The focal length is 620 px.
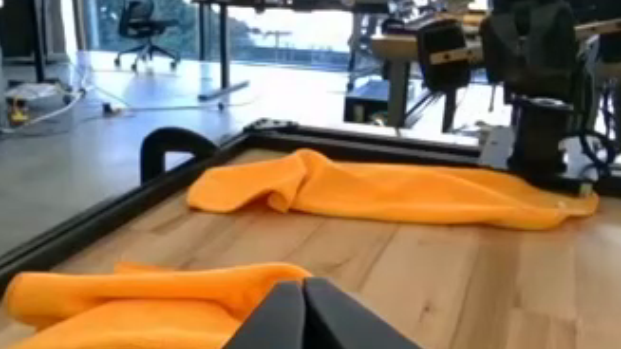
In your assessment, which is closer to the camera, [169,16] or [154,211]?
[154,211]

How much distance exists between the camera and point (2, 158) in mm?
3321

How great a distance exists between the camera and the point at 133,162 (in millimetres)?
3350

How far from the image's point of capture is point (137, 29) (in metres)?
4.879

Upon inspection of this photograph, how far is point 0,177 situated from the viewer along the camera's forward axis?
3061 millimetres

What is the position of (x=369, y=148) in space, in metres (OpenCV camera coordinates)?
(0.073, -0.032, 0.817)

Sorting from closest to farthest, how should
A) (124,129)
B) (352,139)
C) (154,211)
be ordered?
(154,211)
(352,139)
(124,129)

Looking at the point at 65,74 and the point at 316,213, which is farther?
the point at 65,74

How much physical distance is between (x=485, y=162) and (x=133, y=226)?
0.423m

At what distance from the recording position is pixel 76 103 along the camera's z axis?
4174 mm

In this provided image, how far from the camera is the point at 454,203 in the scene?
654 millimetres

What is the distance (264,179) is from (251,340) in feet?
1.957

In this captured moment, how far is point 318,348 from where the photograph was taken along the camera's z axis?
87 mm

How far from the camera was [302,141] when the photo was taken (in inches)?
33.11

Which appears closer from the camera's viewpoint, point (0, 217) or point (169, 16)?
point (0, 217)

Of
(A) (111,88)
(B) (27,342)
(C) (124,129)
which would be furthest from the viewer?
(A) (111,88)

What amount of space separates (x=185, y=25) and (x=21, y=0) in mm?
1226

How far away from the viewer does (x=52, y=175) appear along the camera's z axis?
122.64 inches

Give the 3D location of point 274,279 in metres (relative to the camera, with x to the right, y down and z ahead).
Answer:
(-0.026, 0.072, 0.419)

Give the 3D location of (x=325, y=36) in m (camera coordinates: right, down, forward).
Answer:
(0.095, -1.028, 4.702)

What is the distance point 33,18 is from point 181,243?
14.227ft

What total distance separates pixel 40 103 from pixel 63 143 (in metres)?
0.587

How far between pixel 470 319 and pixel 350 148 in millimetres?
387
